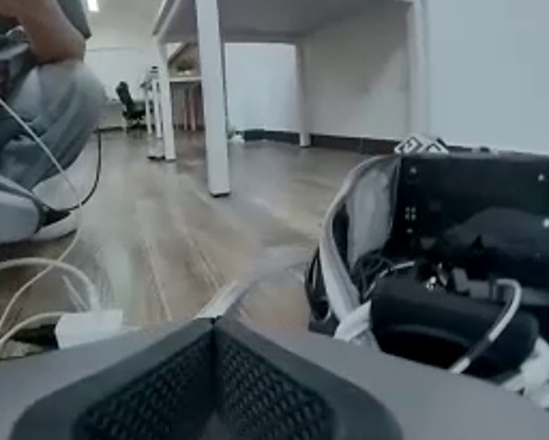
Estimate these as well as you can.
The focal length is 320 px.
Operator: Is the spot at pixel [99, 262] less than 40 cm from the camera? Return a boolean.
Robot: False
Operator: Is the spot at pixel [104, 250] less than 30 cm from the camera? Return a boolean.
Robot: False
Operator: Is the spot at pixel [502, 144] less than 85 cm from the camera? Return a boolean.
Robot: False
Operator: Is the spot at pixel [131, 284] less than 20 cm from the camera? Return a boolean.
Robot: False
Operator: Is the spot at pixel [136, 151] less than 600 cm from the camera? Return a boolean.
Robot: True
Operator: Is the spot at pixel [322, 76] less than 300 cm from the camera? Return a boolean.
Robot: True
